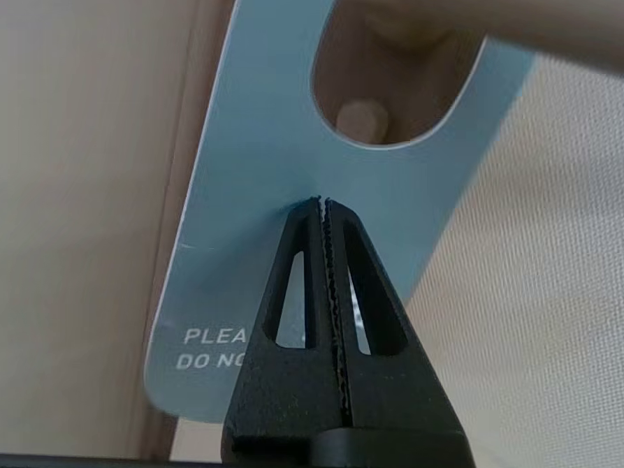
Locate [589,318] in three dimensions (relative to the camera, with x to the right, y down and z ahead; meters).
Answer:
(0.103, 0.032, 0.175)

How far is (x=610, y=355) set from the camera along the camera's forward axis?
17.4 centimetres

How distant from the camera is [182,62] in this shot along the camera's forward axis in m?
0.512

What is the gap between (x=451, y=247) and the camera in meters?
0.194

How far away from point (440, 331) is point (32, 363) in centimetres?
58.7

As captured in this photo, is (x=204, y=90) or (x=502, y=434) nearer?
(x=502, y=434)

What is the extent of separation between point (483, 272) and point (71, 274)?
0.528m

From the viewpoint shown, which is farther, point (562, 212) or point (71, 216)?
point (71, 216)

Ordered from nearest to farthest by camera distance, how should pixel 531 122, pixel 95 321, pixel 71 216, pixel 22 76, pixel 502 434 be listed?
pixel 531 122 < pixel 502 434 < pixel 22 76 < pixel 71 216 < pixel 95 321

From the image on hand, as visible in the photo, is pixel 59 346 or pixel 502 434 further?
pixel 59 346

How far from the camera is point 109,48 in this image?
1.467 ft

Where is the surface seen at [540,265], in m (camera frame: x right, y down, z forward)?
(0.087, 0.012, 0.179)

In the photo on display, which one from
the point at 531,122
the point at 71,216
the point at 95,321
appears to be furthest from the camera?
the point at 95,321

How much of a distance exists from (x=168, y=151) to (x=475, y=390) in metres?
0.472

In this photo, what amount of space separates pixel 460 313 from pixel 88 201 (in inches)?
18.60

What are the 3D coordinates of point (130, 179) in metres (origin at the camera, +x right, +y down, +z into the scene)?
(-0.230, -0.069, 0.551)

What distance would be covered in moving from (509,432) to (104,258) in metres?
0.528

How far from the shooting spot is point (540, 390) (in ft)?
0.627

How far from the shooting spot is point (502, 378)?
19.8cm

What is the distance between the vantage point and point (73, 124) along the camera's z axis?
0.465 metres

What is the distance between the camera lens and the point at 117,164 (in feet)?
1.733

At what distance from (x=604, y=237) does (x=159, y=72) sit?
470 millimetres

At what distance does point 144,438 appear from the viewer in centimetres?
83.1
